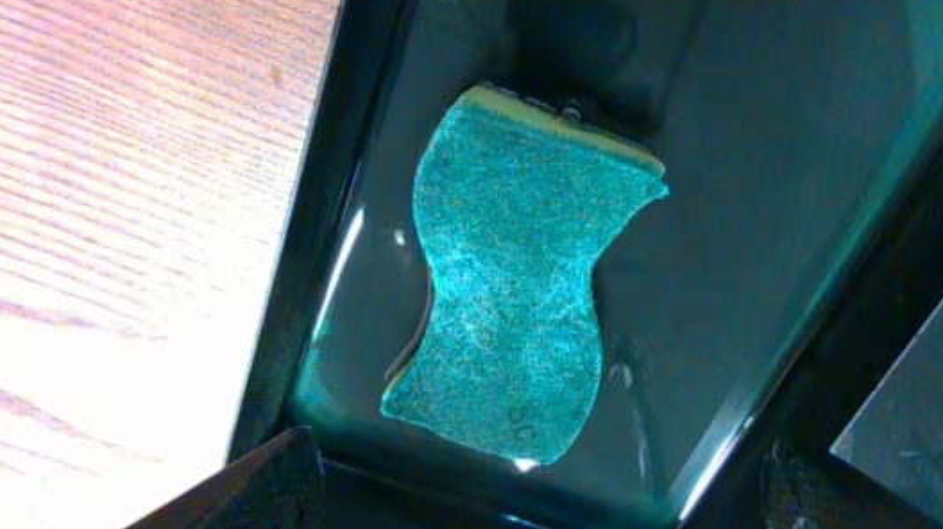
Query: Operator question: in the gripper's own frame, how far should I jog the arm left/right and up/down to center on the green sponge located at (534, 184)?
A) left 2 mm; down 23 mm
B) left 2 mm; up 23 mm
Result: B
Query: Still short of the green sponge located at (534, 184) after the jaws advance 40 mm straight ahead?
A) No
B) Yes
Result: B
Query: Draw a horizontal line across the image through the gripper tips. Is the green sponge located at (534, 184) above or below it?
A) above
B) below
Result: A
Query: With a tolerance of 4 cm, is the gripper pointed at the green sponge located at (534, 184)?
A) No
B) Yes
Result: B
